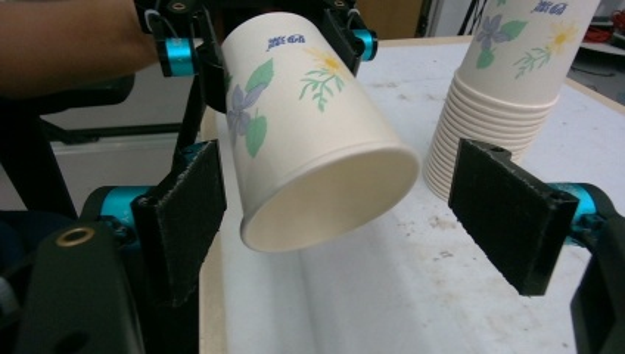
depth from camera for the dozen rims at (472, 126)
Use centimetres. ~24 cm
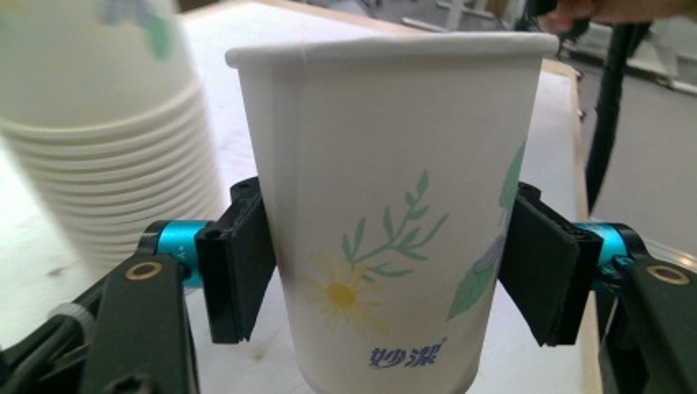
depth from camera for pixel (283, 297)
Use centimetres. ~19 cm
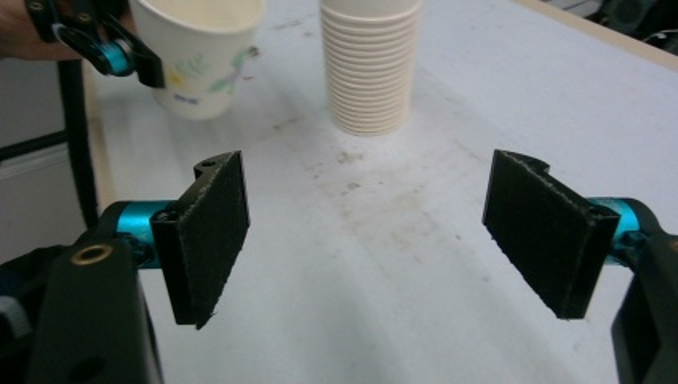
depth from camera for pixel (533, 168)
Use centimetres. ~9 cm
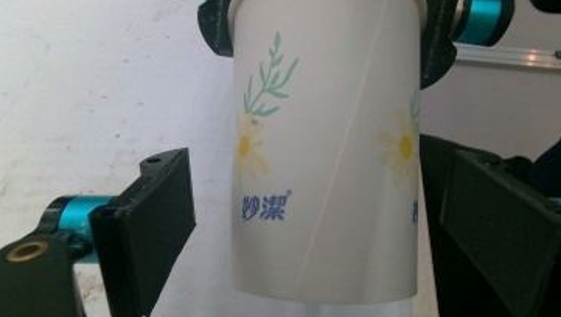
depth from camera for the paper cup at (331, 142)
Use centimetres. ~7 cm
